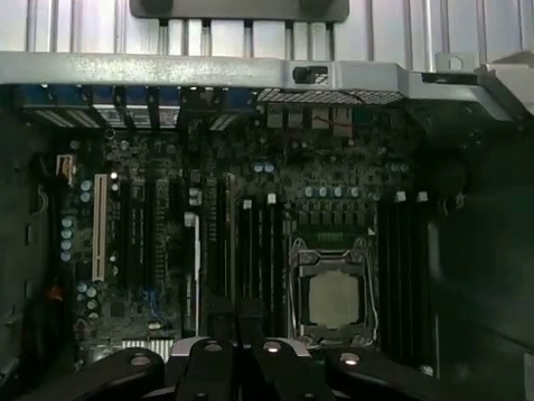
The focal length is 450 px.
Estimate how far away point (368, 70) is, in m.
0.246
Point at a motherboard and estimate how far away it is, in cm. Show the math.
Pixel: (190, 216)
Endpoints: (60, 243), (376, 220)
Apparent size = sqrt((376 - 60)**2 + (243 - 220)**2) = 317 px
Real size ~ 27.2 cm
Distance from the camera = focal length * real size / apparent size = 450 * 27.2 / 317 = 38.6 cm
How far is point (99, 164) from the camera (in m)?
0.375
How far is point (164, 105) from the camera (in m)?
0.280
